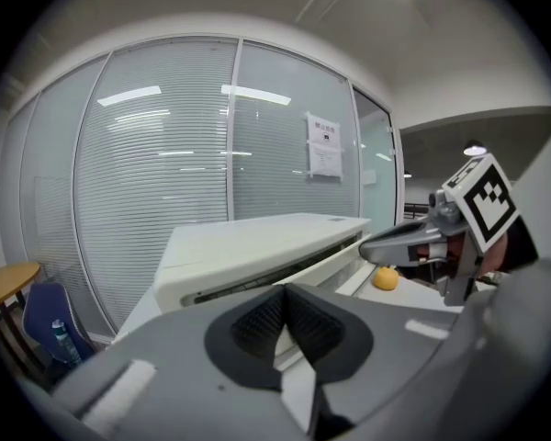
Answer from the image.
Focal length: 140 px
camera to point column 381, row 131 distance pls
1275 millimeters.
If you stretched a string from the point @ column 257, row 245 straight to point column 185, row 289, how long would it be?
84 millimeters.
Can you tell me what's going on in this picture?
A gripper with dark fingertips is in front of a white box-like object with a partly open front, while a second gripper bearing a black-and-white marker reaches in from the right, in a room with glass partition walls.
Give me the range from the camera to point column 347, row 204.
1069 millimeters.
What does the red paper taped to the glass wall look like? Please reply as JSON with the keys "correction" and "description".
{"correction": "The paper on the glass is white, not red.", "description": "A white sheet with dark printing on it"}
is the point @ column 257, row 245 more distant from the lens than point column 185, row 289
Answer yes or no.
Yes.
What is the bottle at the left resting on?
The bottle is on the blue chair.
